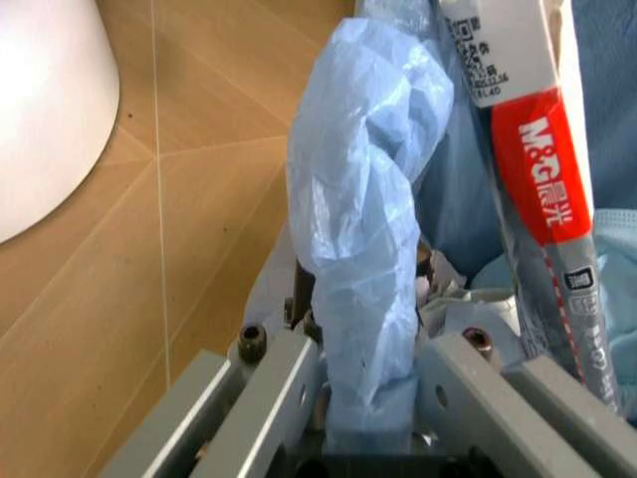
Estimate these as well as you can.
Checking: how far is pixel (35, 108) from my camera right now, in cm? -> I'd say 31 centimeters.
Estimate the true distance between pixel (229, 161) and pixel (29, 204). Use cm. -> Somewhere around 23 centimeters.
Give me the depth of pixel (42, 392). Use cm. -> About 33 centimeters.
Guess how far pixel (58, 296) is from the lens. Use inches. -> About 14 inches.
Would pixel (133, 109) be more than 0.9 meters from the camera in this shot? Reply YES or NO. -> NO
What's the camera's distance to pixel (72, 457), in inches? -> 12 inches, roughly.
